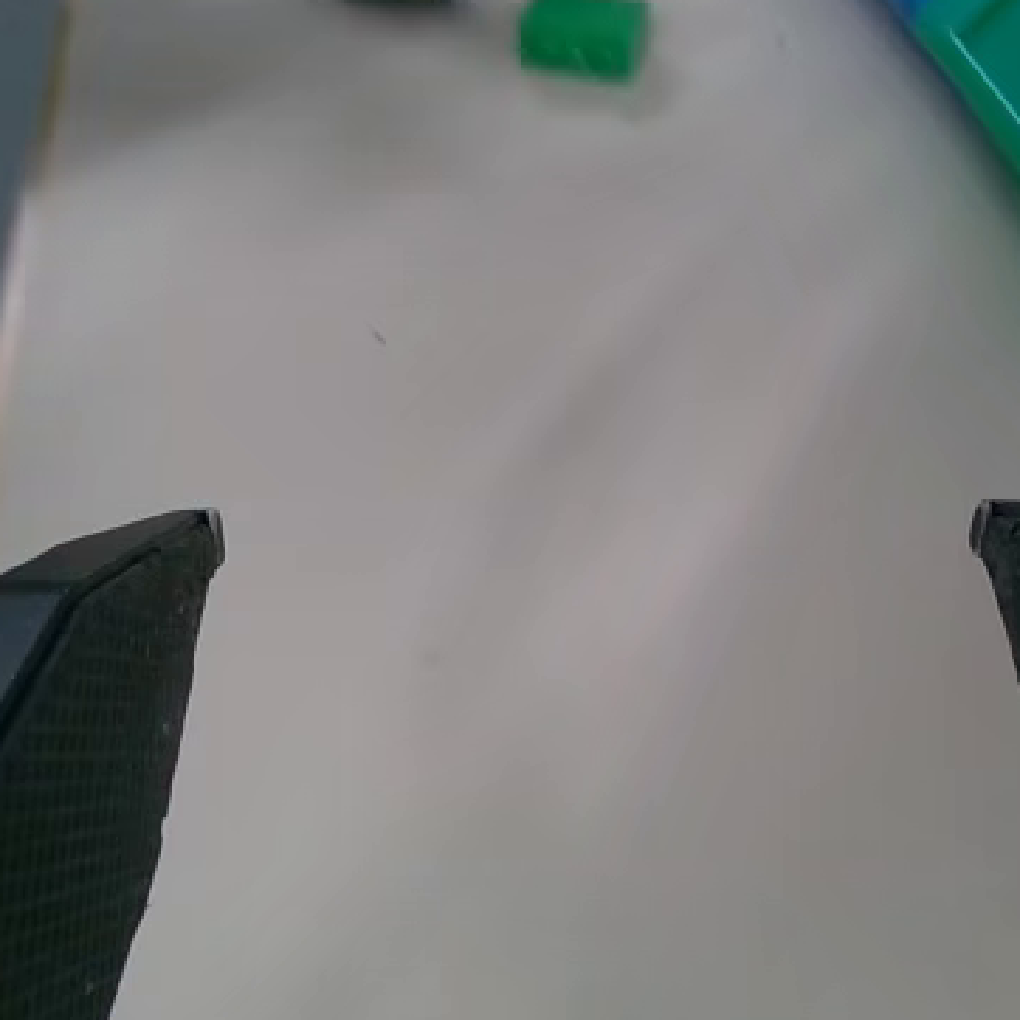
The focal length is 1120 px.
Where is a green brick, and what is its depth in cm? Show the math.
Position in the image: (581, 32)
Opposite edges: (519, 27), (645, 40)
Size in the image = √((645 - 519)² + (40 - 27)²) = 127 px
Physical size ≈ 3.3 cm
Distance from the camera = focal length · physical size / size in the image = 1120 · 3.3 / 127 = 29.1 cm
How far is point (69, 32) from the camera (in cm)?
31.1
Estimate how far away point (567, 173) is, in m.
0.276
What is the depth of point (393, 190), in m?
0.271
